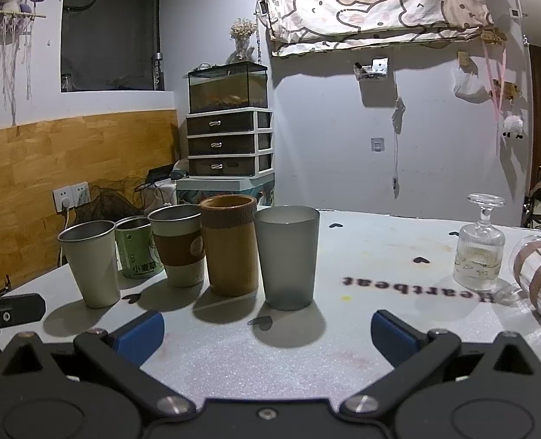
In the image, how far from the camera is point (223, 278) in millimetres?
403

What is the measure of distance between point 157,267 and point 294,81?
3.615 feet

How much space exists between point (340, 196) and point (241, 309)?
3.488ft

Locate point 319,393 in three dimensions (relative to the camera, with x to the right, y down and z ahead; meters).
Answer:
(0.041, 0.145, 0.240)

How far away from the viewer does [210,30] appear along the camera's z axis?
1.392 meters

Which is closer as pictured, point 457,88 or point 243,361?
point 243,361

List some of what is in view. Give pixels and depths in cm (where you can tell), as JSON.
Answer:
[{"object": "white table", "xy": [371, 262], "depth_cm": 48.5}, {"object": "clear stemmed glass", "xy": [479, 242]}, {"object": "green can", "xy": [137, 247], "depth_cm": 45.1}]

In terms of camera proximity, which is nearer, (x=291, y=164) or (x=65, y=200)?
(x=65, y=200)

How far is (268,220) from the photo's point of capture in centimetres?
37.8

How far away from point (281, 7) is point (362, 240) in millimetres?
1147

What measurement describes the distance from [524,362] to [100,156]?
1405 mm

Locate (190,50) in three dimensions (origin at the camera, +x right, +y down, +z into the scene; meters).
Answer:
(-0.409, -0.878, 1.464)

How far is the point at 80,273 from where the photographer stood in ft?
1.167

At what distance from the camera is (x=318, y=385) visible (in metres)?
0.250

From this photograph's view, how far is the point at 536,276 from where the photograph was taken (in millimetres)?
286

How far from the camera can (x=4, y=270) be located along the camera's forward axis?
2.667ft

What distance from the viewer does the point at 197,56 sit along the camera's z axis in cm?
145.9

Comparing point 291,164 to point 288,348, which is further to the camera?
point 291,164
